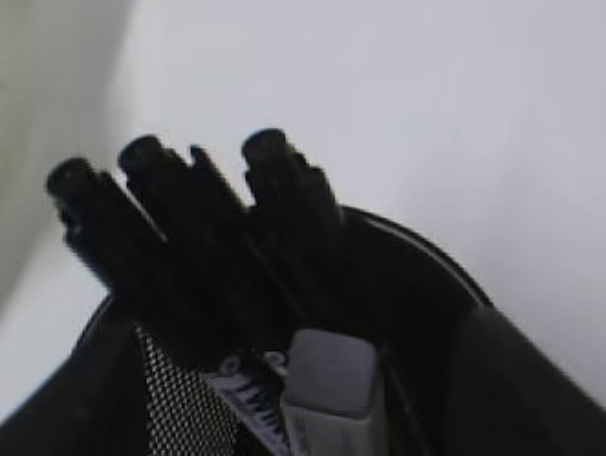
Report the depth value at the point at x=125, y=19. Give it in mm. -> 285
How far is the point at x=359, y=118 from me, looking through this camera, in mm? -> 258
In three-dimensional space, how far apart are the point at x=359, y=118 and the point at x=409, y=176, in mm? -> 23
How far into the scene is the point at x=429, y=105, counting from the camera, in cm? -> 25.3
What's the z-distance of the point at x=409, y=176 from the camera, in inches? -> 9.8
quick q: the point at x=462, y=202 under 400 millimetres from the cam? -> yes
